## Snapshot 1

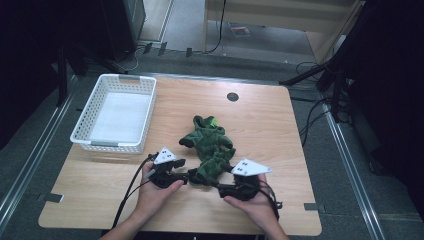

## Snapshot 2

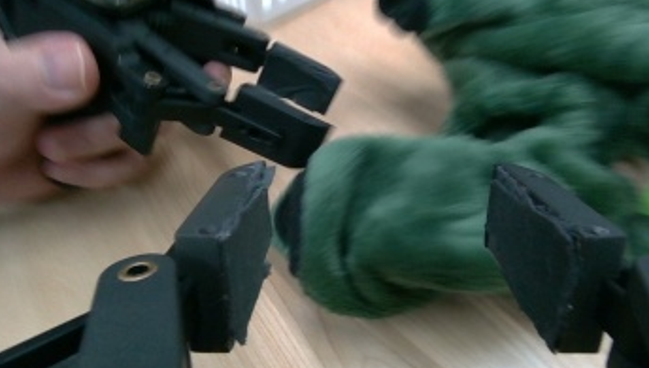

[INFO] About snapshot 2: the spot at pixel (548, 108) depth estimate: 17.2 centimetres.
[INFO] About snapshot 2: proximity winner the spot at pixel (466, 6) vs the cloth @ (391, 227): The cloth @ (391, 227).
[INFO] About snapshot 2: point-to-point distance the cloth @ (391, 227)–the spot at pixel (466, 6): 12.6 centimetres.
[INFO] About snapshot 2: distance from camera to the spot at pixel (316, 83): 19.7 centimetres.
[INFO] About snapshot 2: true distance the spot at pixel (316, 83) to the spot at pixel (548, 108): 10.6 centimetres.
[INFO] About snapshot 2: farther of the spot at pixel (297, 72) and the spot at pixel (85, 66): The spot at pixel (297, 72).
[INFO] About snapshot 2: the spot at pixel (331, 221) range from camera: 15.2 centimetres.
